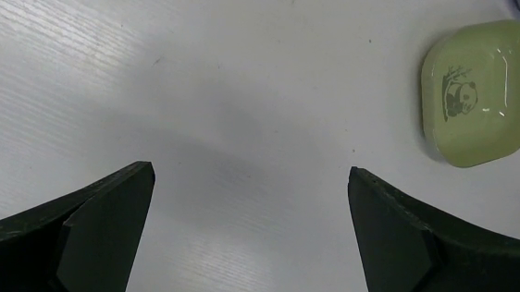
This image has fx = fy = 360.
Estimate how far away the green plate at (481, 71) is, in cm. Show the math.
Physical size: about 14.5 cm
Opposite edges: (478, 25), (484, 162)
Size in the image = sqrt((484 - 478)^2 + (162 - 25)^2) = 137 px
Depth = focal length * physical size / size in the image = 360 * 14.5 / 137 = 38.1 cm
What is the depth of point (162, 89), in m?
0.298
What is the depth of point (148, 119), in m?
0.298
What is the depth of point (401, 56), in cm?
36.7
